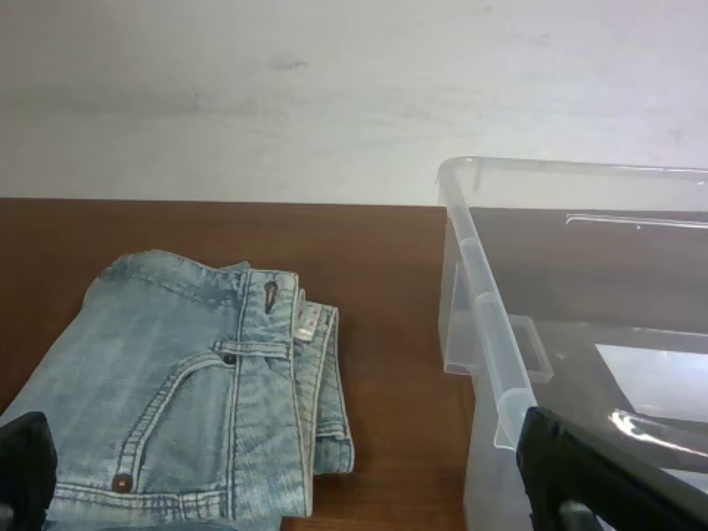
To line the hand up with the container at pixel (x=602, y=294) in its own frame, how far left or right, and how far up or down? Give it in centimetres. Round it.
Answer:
right 25 cm / down 12 cm
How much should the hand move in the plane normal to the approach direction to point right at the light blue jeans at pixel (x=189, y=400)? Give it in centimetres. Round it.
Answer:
left 6 cm / down 13 cm
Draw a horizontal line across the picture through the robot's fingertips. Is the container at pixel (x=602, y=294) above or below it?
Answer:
above
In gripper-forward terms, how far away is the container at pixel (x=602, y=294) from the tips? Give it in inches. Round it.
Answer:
10 in
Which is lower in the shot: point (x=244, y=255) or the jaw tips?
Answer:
the jaw tips
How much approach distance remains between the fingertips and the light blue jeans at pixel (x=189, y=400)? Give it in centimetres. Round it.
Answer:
15 cm
